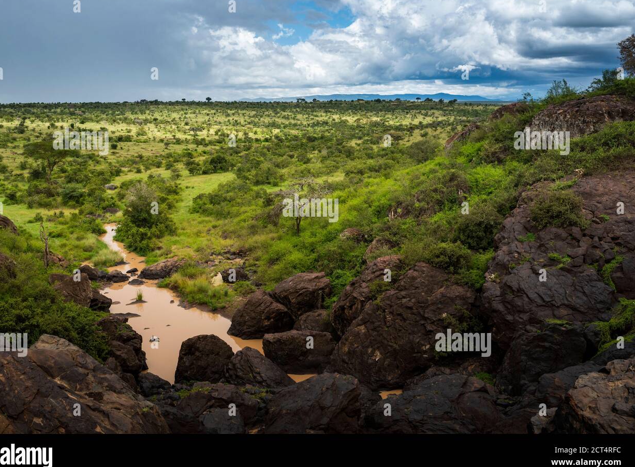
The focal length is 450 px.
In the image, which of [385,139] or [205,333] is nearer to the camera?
[205,333]

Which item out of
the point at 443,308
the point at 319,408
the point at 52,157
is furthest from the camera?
the point at 52,157

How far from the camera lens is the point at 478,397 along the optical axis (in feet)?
33.2

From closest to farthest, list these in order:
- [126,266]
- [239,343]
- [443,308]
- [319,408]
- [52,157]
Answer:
[319,408], [443,308], [239,343], [126,266], [52,157]

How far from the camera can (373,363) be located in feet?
44.2

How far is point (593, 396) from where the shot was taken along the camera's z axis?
7.21 m

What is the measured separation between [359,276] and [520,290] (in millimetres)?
5740

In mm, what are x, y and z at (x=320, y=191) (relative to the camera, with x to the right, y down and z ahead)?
(187, -2583, 27875)

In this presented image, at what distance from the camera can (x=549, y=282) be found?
1244 centimetres

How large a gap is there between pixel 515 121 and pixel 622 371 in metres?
19.7

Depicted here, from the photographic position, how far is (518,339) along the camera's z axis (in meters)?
11.3

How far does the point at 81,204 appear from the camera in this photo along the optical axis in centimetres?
3465

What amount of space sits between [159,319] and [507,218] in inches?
564

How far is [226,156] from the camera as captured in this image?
49.1 m

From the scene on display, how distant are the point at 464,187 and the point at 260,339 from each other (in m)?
11.3

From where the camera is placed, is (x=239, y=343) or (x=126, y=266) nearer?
(x=239, y=343)

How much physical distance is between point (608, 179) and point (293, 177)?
26.8m

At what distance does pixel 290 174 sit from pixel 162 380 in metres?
29.3

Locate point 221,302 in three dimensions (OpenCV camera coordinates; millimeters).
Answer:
(-4360, 3156, 20536)

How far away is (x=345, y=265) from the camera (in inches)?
817

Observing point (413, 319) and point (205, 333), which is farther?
point (205, 333)

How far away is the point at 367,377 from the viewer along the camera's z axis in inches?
528
